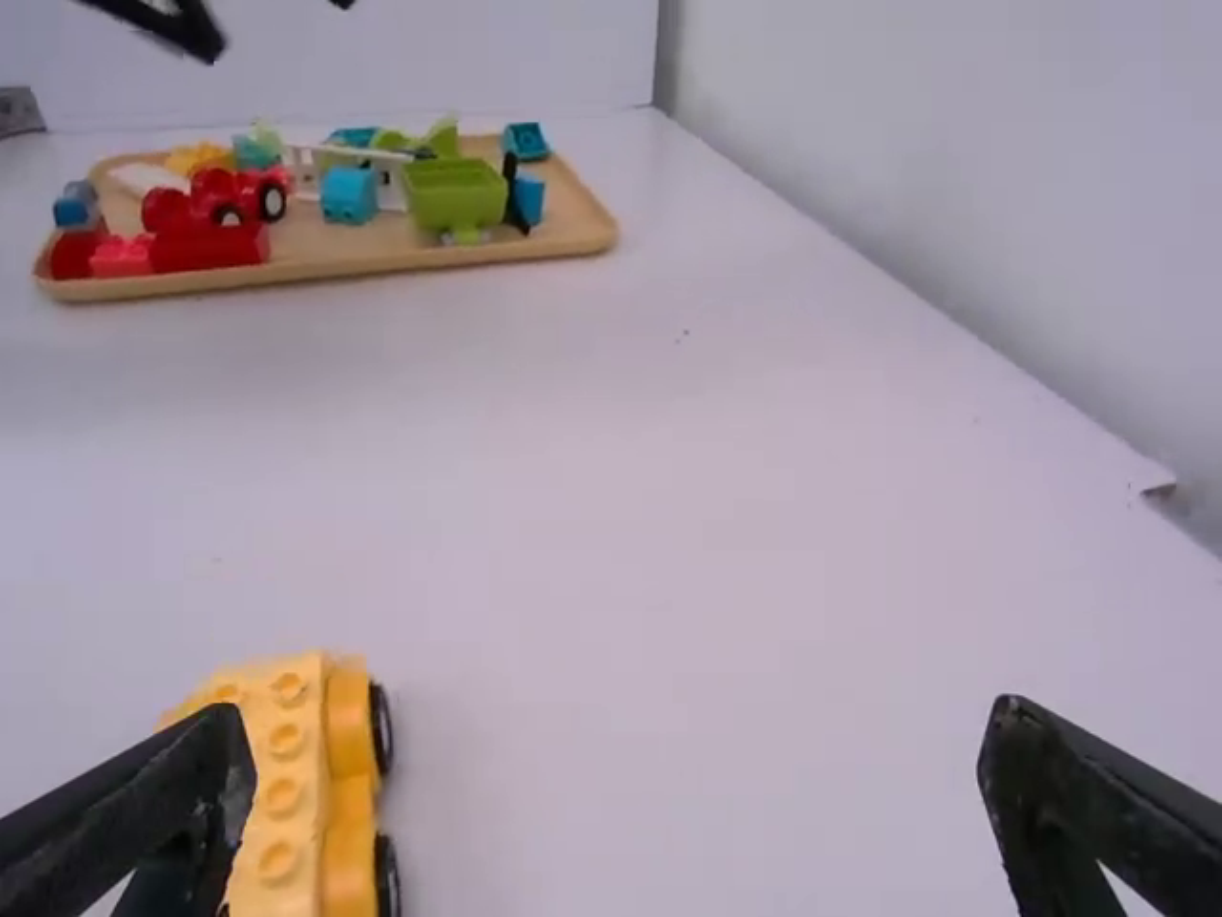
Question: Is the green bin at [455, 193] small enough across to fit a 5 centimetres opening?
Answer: no

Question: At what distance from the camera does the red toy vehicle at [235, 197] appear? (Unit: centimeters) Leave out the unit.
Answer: 51.8

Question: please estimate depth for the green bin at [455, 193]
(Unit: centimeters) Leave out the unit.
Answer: 49.4

